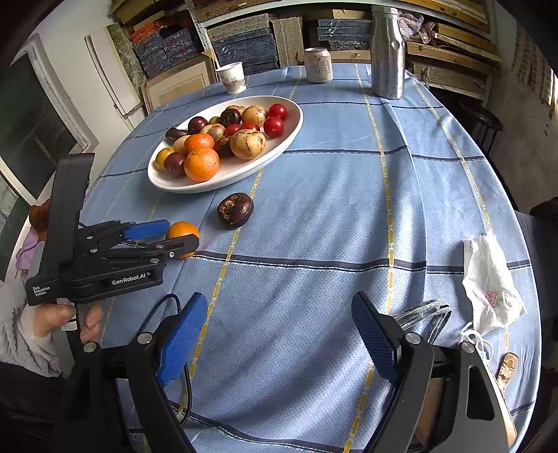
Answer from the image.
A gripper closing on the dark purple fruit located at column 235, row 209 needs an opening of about 1.5 inches.
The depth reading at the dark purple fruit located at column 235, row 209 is 8.6 inches.
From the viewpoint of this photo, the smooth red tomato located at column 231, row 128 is 11.7 inches away.
